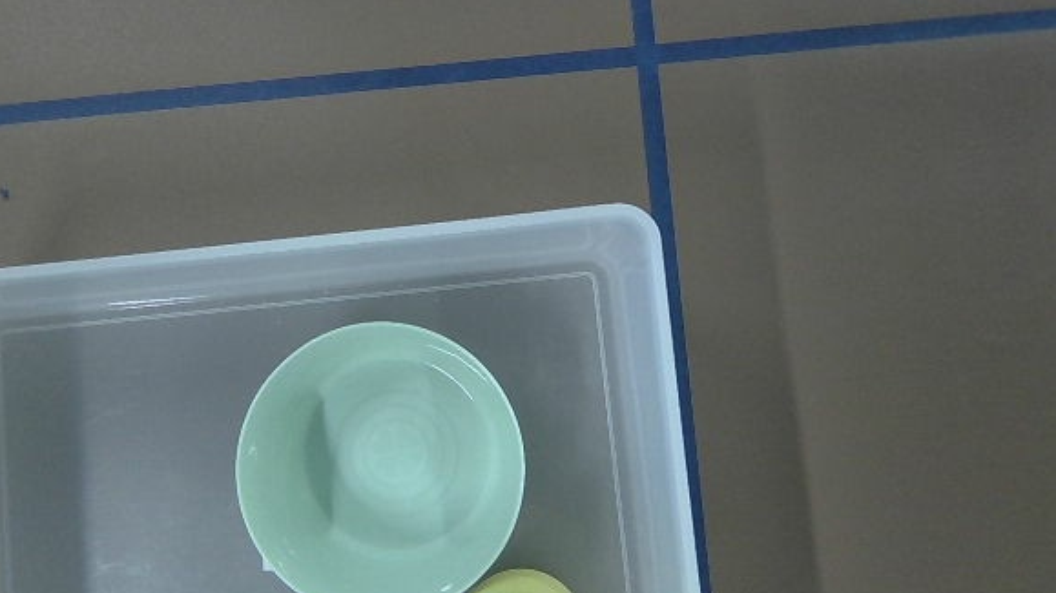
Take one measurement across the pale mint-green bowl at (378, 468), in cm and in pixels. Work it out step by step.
Real size: about 12.0 cm
Edge pixels: (236, 470), (524, 470)
Size in pixels = 524 - 236 = 288 px
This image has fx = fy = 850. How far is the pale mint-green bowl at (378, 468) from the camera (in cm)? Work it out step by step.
Distance = focal length * real size / size in pixels = 850 * 12.0 / 288 = 35.4 cm
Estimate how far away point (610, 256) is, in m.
0.37
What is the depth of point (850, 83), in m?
0.40
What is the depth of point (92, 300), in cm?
37.8
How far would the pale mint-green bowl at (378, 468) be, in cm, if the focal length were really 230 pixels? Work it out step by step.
Distance = focal length * real size / size in pixels = 230 * 12.0 / 288 = 9.6 cm
